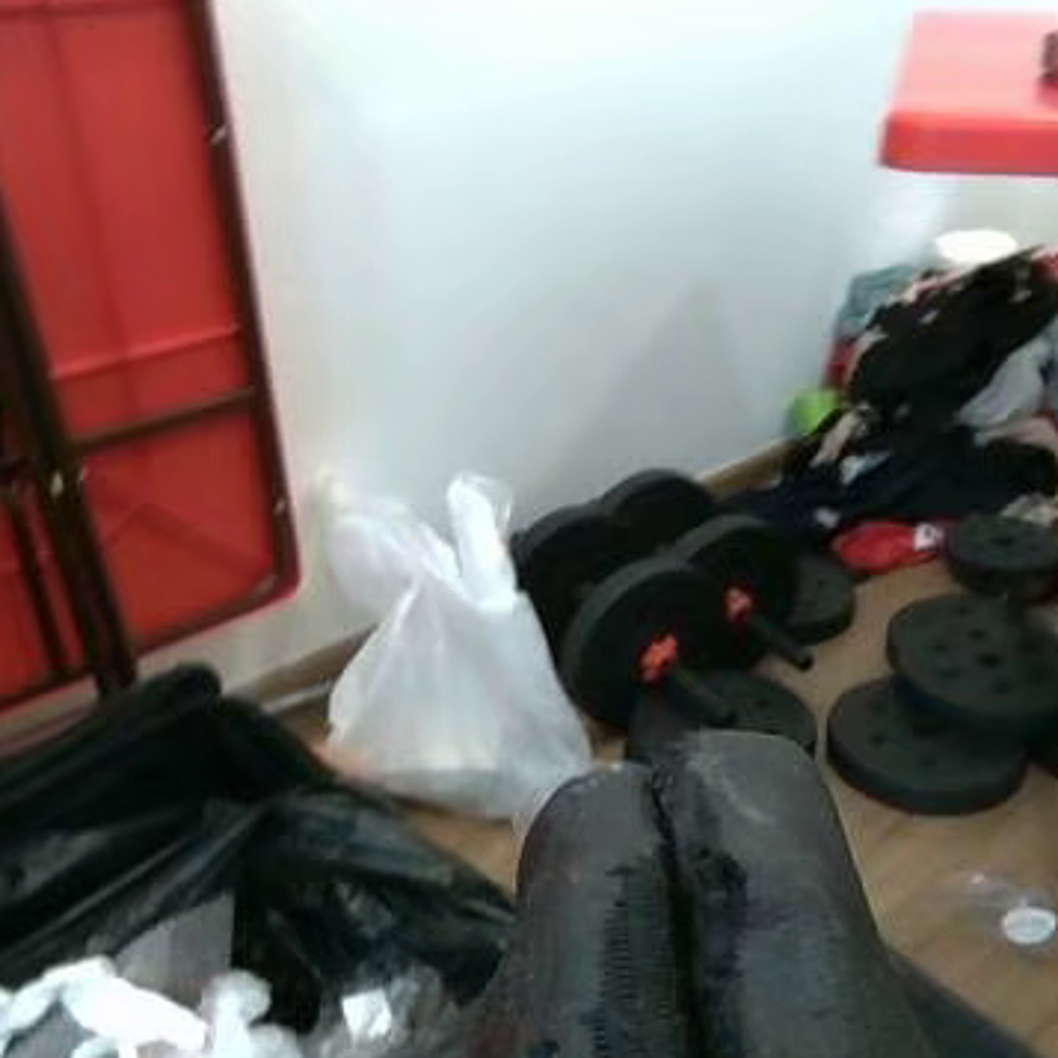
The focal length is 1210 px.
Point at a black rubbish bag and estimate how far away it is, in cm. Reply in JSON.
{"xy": [170, 804], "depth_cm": 89.9}
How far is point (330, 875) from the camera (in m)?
0.841
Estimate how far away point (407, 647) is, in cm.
122.0
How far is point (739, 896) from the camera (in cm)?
7.6
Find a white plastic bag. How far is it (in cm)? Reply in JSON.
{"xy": [451, 715], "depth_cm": 121.7}
